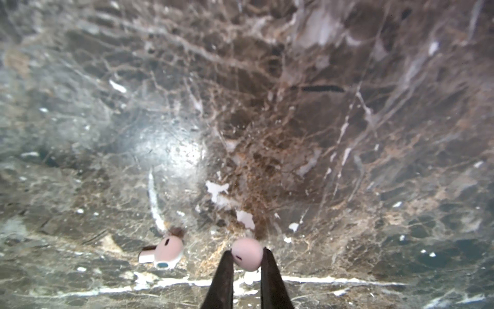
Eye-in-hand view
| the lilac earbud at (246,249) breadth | 1.6 cm. |
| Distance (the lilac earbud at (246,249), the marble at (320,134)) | 6.1 cm. |
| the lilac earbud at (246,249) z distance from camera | 8.5 cm. |
